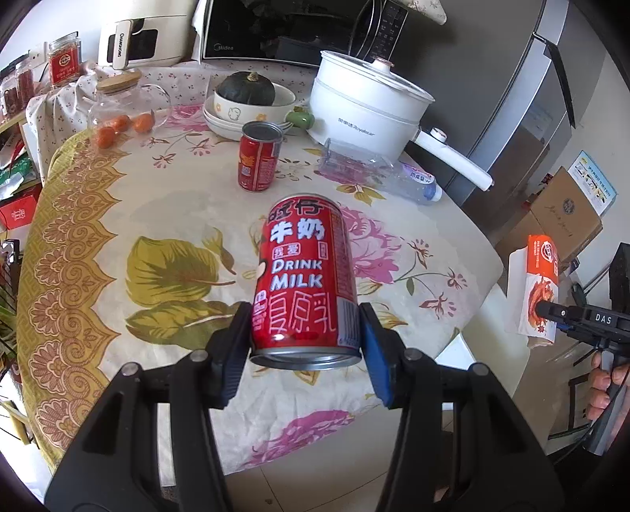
Operator: Give me the range from the camera to the milk can at x=305, y=275. (Unit: cm) A rough figure will do. Number only. If something is missing from the image, reply "skip".
Robot: 11
Operator: Which is farther away in this picture, pixel x=180, y=80 or pixel x=225, y=449?
Robot: pixel x=180, y=80
Operator: camera to pixel x=130, y=350 distance pls
(Unit: cm) A rough figure will do. Number only.
Robot: 16
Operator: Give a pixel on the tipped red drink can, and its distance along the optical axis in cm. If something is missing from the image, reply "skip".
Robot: skip
Operator: Please identify which of pixel x=394, y=169 and the table at x=98, y=236 is nearest the camera. If something is missing from the image, reply "skip".
Robot: table at x=98, y=236
